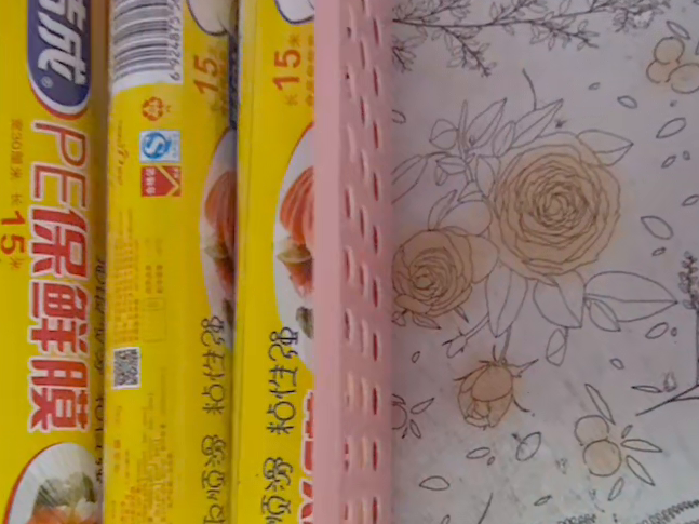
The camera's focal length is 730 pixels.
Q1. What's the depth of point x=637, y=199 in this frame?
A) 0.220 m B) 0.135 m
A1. A

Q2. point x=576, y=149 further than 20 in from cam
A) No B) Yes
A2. A

